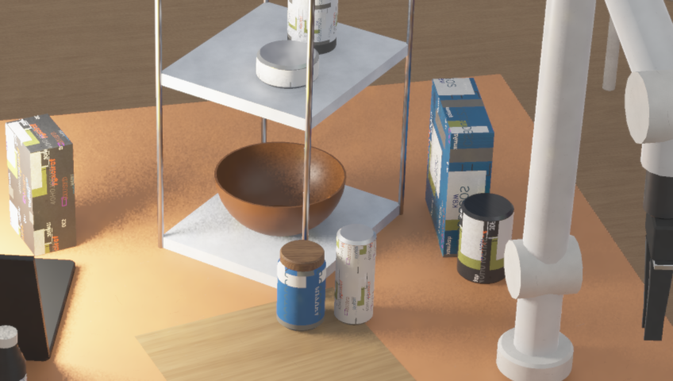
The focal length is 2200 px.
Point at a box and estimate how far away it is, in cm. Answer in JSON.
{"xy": [41, 184], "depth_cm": 306.2}
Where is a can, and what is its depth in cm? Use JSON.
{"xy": [484, 237], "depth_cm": 304.5}
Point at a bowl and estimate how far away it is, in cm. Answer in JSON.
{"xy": [277, 186], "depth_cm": 323.0}
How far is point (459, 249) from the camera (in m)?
3.084
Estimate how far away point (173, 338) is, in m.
2.949
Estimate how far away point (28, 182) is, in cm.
306.2
